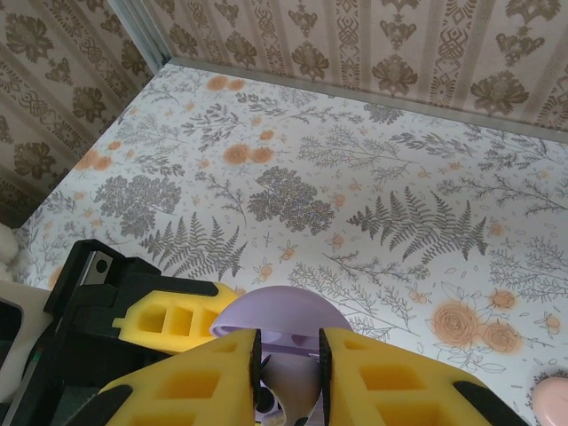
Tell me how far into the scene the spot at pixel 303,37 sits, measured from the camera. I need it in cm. 53.9 cm.
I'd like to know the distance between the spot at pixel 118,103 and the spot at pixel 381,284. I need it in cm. 63.3 cm.
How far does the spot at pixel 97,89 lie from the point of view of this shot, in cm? 66.1 cm.
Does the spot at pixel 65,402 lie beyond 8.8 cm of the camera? Yes.
